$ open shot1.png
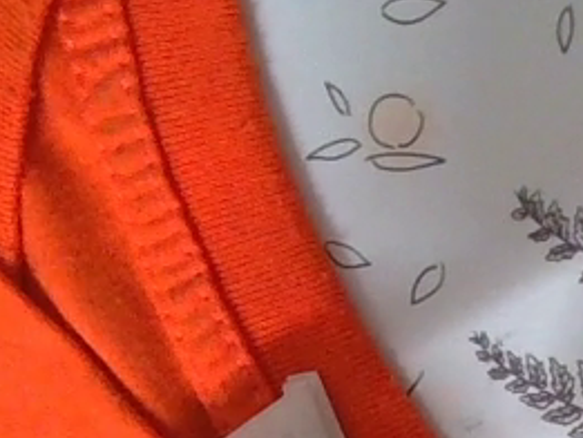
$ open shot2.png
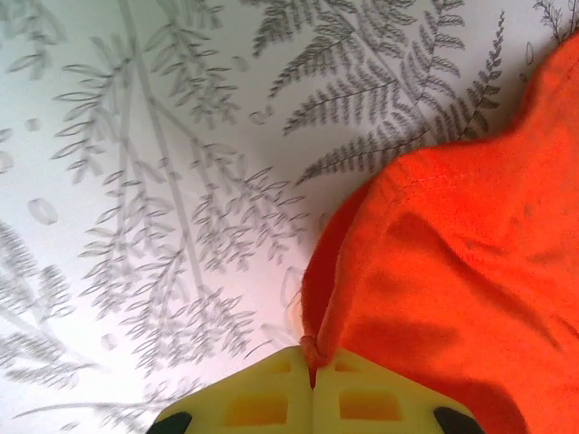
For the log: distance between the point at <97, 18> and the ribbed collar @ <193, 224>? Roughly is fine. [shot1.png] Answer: 3 centimetres
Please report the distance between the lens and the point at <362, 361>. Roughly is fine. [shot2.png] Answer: 8 centimetres
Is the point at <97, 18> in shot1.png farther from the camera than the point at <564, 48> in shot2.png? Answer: no
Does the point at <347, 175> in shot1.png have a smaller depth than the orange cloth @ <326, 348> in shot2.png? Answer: no
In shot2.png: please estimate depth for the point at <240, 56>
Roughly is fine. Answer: 12 centimetres
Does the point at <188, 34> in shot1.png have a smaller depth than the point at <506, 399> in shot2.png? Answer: yes
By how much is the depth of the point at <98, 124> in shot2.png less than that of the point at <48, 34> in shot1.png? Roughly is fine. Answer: 2 centimetres
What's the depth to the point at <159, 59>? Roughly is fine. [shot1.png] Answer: 13 centimetres
